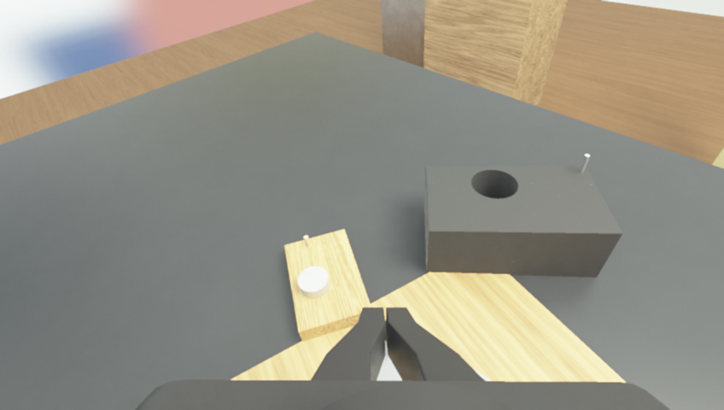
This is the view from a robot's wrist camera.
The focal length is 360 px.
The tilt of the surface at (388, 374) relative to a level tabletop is 0 degrees.
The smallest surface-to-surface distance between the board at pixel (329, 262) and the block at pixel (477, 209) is 7 cm.
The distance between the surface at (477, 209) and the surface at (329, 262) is 16 cm.
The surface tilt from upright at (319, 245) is 90 degrees.
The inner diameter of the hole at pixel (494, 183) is 5 cm.
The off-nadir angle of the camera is 47 degrees.
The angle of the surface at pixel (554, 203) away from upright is 90 degrees.
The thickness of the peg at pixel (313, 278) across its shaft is 3 cm.
